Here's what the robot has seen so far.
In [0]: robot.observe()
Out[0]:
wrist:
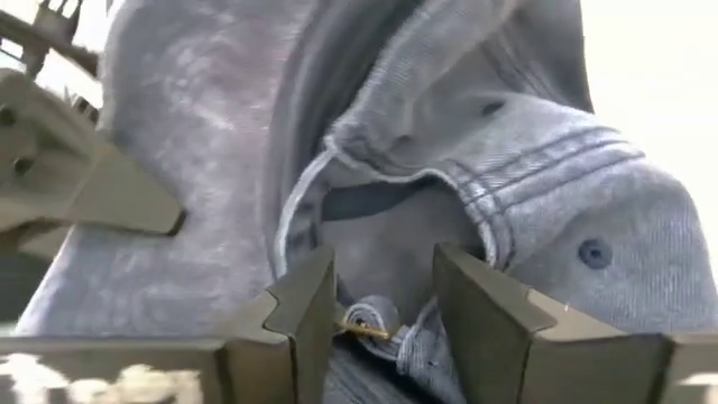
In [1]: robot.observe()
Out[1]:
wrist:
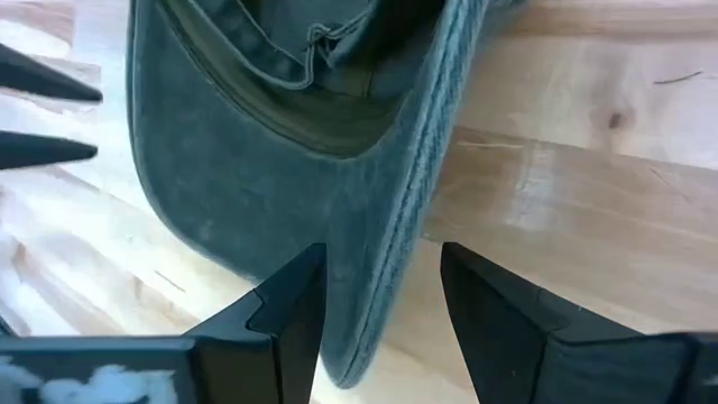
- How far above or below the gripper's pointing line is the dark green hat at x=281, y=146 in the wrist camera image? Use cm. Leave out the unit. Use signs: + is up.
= 2.1
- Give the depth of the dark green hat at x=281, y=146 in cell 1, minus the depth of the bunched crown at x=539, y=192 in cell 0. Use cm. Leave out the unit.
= 6.6
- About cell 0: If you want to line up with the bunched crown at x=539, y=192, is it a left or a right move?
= right
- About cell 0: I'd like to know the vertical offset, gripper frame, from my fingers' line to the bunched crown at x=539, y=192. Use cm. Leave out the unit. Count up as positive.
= 2.4
